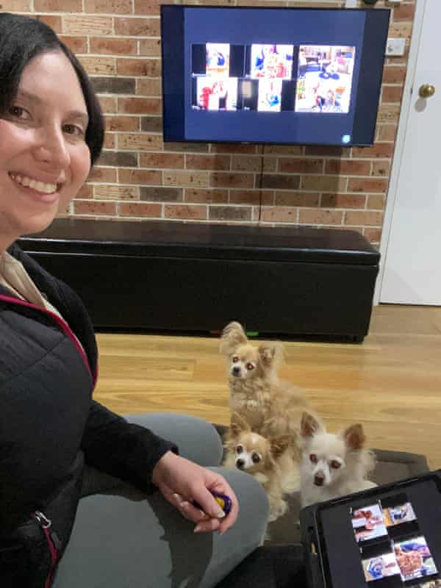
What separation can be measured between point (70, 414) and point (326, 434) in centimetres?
77

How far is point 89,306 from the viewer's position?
2279 millimetres

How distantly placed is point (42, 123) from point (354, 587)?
2.65 ft

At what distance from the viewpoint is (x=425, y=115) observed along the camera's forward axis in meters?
2.40

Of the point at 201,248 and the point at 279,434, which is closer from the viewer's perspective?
the point at 279,434

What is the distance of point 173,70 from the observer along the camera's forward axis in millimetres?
2217

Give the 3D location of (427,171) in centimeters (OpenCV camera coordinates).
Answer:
(108, -64, 248)

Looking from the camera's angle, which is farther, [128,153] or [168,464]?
[128,153]

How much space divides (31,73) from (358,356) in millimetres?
1899

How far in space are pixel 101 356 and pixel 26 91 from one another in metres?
1.65

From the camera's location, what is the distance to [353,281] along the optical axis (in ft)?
7.11

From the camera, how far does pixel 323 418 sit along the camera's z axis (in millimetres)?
1715

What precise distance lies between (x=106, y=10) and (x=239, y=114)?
0.84 meters

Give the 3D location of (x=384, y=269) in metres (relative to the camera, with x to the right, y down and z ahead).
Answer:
(0.92, -0.14, 2.69)

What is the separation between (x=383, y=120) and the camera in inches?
95.0

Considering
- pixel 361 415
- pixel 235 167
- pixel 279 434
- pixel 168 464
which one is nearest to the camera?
pixel 168 464

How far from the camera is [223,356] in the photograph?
83.4 inches

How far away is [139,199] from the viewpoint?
2.63m

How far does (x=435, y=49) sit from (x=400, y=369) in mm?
1539

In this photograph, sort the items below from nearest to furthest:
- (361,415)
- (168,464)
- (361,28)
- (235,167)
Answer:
(168,464) < (361,415) < (361,28) < (235,167)

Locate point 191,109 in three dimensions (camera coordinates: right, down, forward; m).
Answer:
(-0.14, -0.89, 2.28)

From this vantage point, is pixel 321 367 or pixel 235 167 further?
pixel 235 167

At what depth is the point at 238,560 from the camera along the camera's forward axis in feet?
2.85
